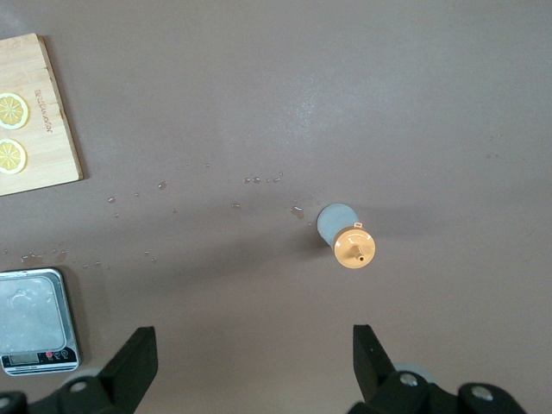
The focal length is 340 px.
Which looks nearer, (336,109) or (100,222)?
(336,109)

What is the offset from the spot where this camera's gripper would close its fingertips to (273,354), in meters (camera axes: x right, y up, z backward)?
(0.003, -0.220, -0.470)

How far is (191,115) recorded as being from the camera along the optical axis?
56.1 cm

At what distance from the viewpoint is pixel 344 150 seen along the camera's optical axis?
56.4cm

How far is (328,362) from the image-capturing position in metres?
0.63

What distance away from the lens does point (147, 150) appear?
1.880 ft

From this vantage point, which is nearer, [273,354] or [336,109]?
[336,109]

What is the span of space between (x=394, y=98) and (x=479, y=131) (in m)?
0.15

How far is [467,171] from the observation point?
56.5 cm

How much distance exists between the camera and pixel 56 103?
1.790ft

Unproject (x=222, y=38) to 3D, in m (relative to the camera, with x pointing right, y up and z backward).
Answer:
(-0.091, 0.276, -0.538)

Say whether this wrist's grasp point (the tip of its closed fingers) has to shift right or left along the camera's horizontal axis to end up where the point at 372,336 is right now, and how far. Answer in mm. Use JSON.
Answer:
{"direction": "right", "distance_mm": 48}

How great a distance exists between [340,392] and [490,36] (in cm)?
67.7

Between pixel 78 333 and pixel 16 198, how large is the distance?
0.28m

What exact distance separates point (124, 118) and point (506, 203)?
0.67 metres

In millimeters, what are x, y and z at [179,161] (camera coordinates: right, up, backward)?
(-169, 80, -575)

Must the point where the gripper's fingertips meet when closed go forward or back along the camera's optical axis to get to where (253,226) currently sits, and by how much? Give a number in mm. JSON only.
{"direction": "forward", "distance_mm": 427}

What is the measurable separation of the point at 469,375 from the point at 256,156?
0.58m

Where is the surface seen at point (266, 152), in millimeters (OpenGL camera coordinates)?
(-19, 95, -568)

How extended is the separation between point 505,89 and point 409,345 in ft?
1.56

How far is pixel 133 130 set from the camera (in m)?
0.57

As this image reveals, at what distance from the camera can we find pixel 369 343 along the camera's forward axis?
0.419ft

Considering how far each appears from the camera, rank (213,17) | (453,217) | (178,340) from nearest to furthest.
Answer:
(213,17), (453,217), (178,340)

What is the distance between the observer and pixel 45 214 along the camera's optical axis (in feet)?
1.96

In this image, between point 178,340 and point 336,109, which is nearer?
point 336,109

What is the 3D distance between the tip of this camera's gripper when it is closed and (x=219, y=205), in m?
0.44

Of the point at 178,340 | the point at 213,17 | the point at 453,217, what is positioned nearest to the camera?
the point at 213,17
